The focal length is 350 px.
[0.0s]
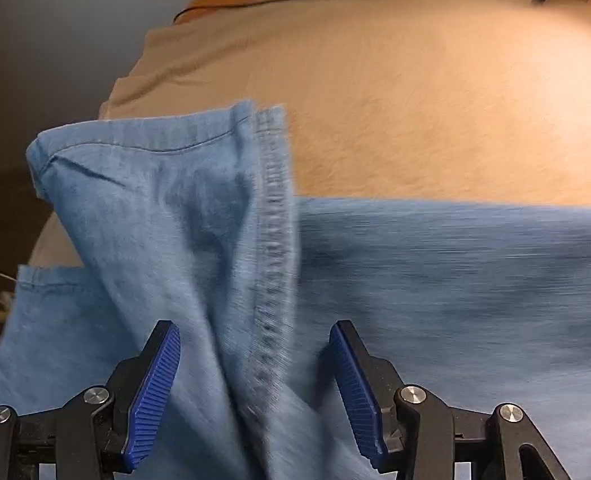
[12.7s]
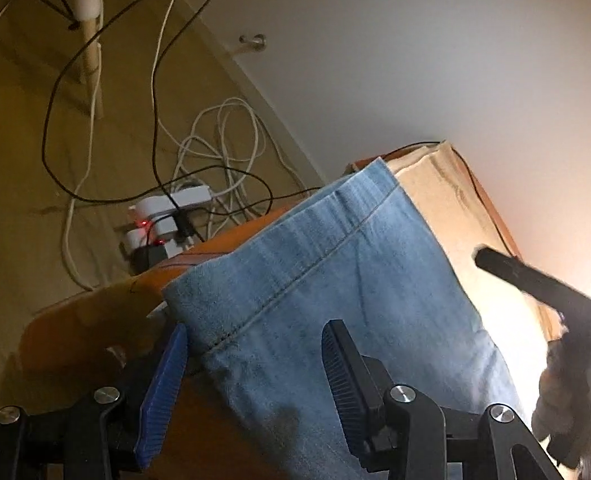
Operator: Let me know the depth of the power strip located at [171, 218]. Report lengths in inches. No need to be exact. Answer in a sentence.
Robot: It's about 19 inches away.
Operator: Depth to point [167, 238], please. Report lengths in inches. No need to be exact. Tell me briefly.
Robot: Around 19 inches.
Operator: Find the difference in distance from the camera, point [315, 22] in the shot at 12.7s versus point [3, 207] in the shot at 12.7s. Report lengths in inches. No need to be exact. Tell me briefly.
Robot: Looks like 12 inches.
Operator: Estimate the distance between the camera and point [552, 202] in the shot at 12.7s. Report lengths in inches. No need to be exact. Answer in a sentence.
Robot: It's about 21 inches away.
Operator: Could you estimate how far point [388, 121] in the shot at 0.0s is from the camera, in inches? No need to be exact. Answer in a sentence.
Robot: The depth is 6 inches.
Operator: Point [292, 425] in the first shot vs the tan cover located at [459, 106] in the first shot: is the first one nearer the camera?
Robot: Yes
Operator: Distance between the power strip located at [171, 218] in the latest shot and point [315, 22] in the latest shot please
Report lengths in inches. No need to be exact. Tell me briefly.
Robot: approx 22 inches
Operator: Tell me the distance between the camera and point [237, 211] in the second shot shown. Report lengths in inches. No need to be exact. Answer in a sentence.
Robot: It's roughly 26 inches from the lens.
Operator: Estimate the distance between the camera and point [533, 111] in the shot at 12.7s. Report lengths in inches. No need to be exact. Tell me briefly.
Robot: Maybe 19 inches.
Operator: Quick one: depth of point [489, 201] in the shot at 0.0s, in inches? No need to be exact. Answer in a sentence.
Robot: I'd estimate 5 inches.
